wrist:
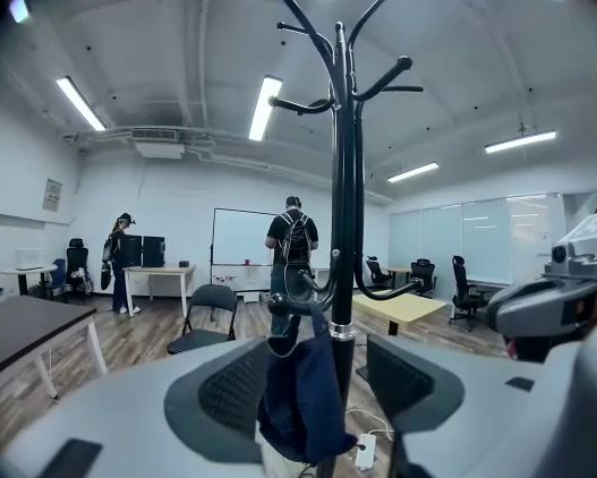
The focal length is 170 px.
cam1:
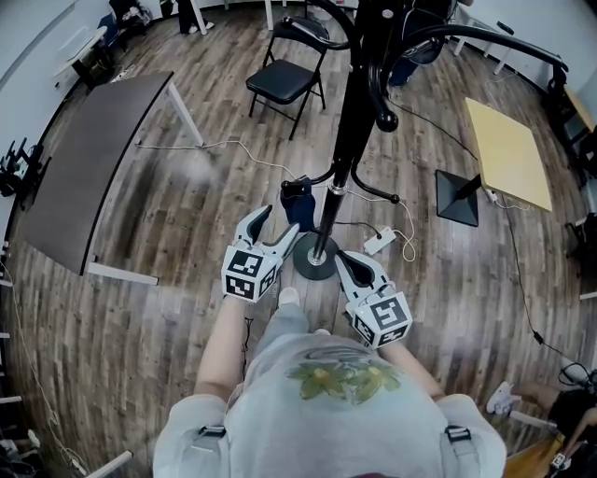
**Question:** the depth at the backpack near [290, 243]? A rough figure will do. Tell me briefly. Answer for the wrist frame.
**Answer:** 1.7 m, roughly.

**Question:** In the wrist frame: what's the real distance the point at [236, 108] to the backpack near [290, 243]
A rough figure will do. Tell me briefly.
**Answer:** Looks like 2.5 m.

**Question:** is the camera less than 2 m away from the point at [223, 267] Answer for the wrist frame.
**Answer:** No.

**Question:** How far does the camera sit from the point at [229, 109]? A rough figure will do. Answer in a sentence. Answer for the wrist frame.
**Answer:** I'd say 2.4 m.

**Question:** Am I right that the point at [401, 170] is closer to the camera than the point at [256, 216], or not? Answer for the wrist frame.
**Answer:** No.

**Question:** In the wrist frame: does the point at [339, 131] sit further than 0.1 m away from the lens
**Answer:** Yes.

